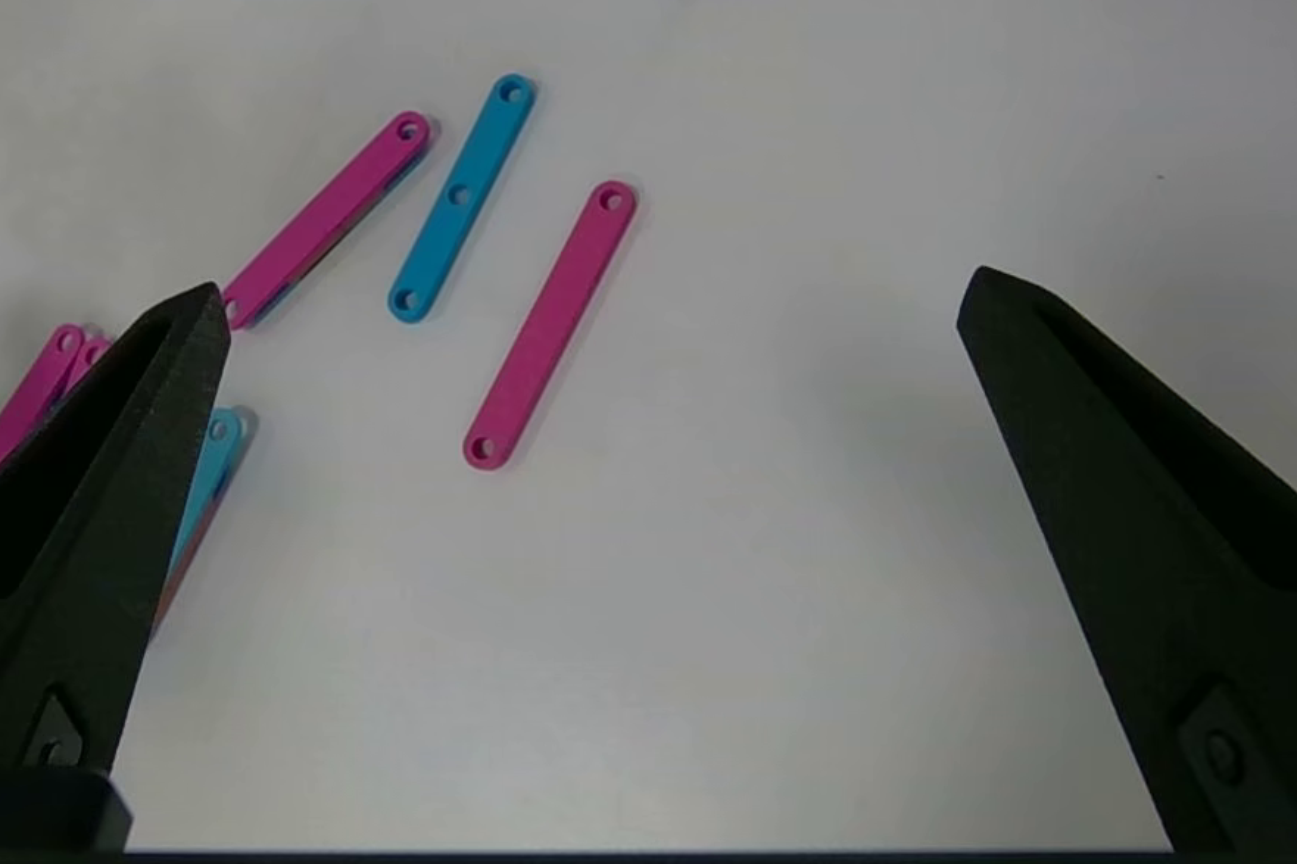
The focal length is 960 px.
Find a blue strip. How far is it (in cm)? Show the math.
Pixel: (510, 100)
Edge pixels: (400, 320), (523, 77)
Apparent span = √((523 - 400)² + (320 - 77)²) = 272 px
Physical span ≈ 11.9 cm
Depth = focal length · physical span / apparent span = 960 · 11.9 / 272 = 42.0 cm
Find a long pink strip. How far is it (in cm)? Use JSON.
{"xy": [65, 346], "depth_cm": 46.0}
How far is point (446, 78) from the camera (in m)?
0.441
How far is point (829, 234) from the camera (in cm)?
36.7
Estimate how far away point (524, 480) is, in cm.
38.0
